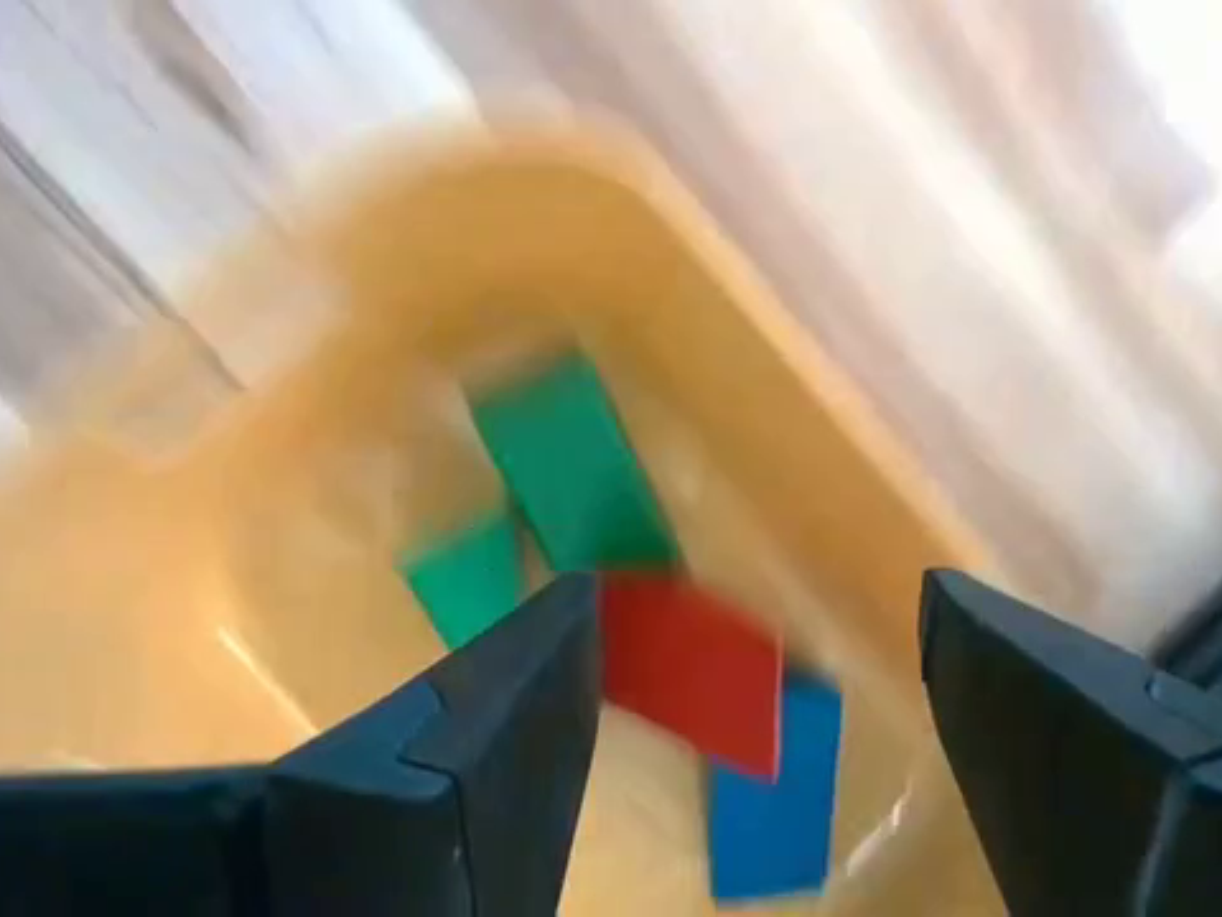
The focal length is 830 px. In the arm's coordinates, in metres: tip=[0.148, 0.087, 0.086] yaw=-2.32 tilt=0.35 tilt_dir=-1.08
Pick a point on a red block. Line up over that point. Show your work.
Red block: at (691, 658)
Where the gripper would land: (684, 522)
Error right in the image ≈ 0.000 m
Error up in the image ≈ -0.029 m
Image right, in the arm's axes = (cos(yaw), sin(yaw)) = (cos(-2.32), sin(-2.32)) = (-0.681, -0.732)
Image up, in the arm's axes = (-sin(yaw), cos(yaw)) = (0.732, -0.681)
Move = error right × image right + error up × image up = 0.000 × (-0.681, -0.732) + (-0.029) × (0.732, -0.681) = (-0.021, 0.020) m
New position = tip + move = (0.148, 0.087) + (-0.021, 0.020) = (0.127, 0.107) m
Length of the move = √((-0.021)² + 0.020²) = 0.029 m
Lined up before the move (within 0.02 m)? 0.029 ≥ 0.02, so no
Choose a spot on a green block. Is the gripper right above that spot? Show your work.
Green block: at (551, 429)
Where the gripper would land: (684, 522)
Error right in the image ≈ -0.033 m
Error up in the image ≈ 0.024 m
Image right, in the arm's axes = (cos(yaw), sin(yaw)) = (cos(-2.32), sin(-2.32)) = (-0.681, -0.732)
Image up, in the arm's axes = (-sin(yaw), cos(yaw)) = (0.732, -0.681)
Move = error right × image right + error up × image up = -0.033 × (-0.681, -0.732) + 0.024 × (0.732, -0.681) = (0.040, 0.008) m
New position = tip + move = (0.148, 0.087) + (0.040, 0.008) = (0.188, 0.095) m
Length of the move = √(0.040² + 0.008²) = 0.041 m
Lined up (within 0.02 m)? 0.041 ≥ 0.02, so no
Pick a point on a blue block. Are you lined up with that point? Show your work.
Blue block: at (770, 816)
Where the gripper would land: (684, 522)
Error right in the image ≈ 0.023 m
Error up in the image ≈ -0.076 m
Image right, in the arm's axes = (cos(yaw), sin(yaw)) = (cos(-2.32), sin(-2.32)) = (-0.681, -0.732)
Image up, in the arm's axes = (-sin(yaw), cos(yaw)) = (0.732, -0.681)
Move = error right × image right + error up × image up = 0.023 × (-0.681, -0.732) + (-0.076) × (0.732, -0.681) = (-0.071, 0.035) m
New position = tip + move = (0.148, 0.087) + (-0.071, 0.035) = (0.077, 0.122) m
Length of the move = √((-0.071)² + 0.035²) = 0.079 m
Lined up (within 0.02 m)? 0.079 ≥ 0.02, so no
